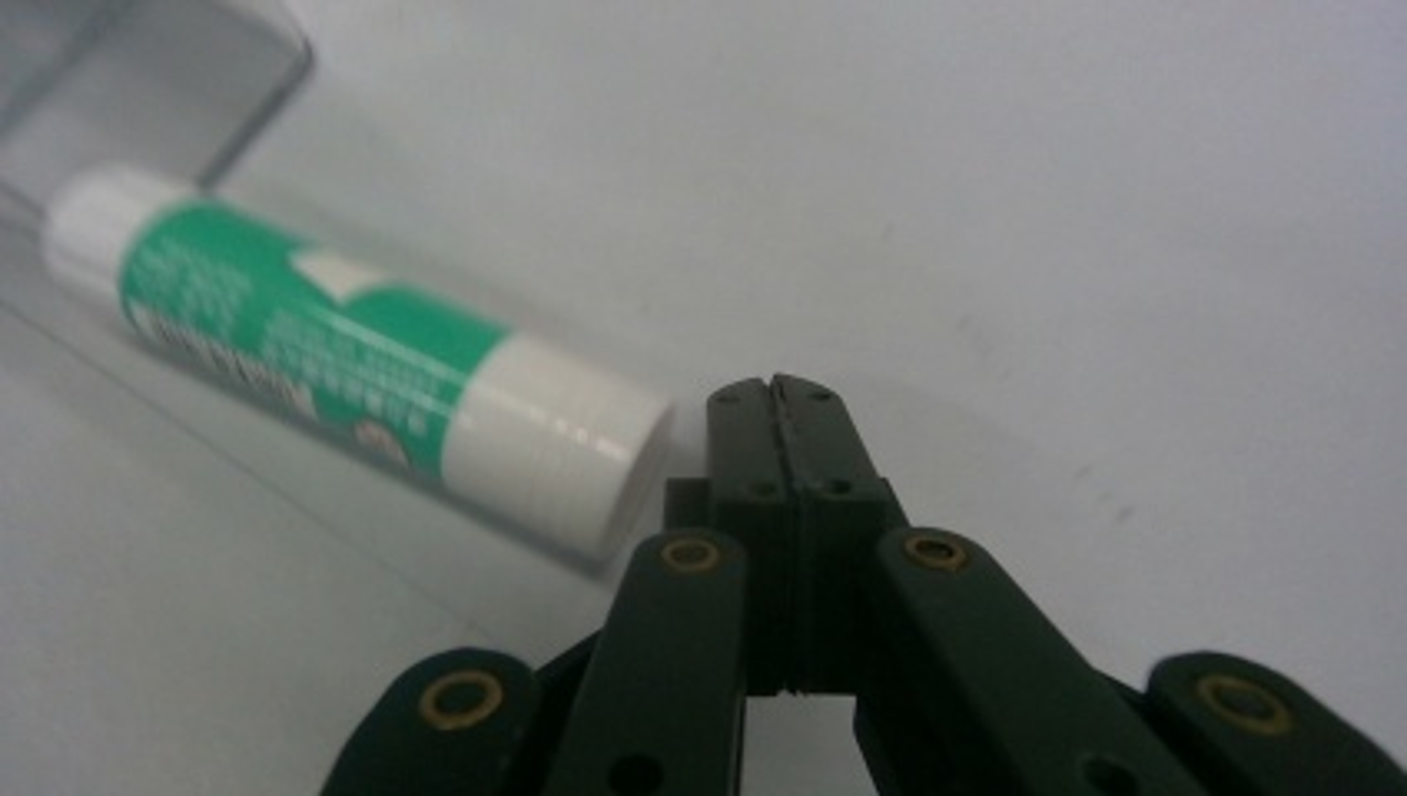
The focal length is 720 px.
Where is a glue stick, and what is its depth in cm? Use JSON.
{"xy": [472, 402], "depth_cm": 10.8}
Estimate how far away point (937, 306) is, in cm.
12.9
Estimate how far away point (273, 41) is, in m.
0.143
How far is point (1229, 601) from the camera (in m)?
0.116
